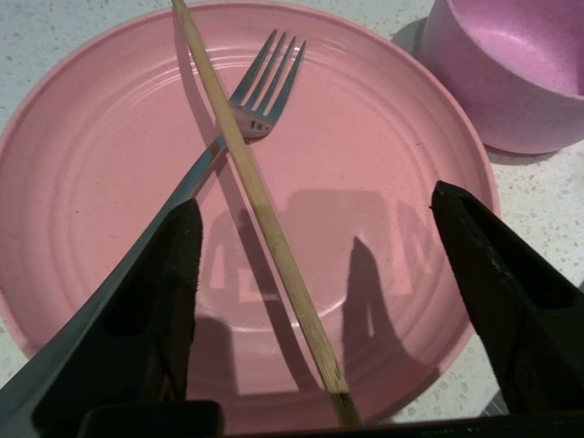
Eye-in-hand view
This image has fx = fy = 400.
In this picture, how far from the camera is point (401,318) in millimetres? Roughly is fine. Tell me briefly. Roughly 156mm.
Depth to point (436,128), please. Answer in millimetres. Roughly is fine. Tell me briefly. Around 187mm.
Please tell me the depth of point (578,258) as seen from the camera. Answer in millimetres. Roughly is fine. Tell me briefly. It's 182mm away.
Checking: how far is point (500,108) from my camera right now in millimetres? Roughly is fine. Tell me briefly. 174mm.
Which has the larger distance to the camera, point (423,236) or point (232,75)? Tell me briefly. It would be point (232,75).
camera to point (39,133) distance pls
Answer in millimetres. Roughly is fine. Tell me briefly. About 165mm.
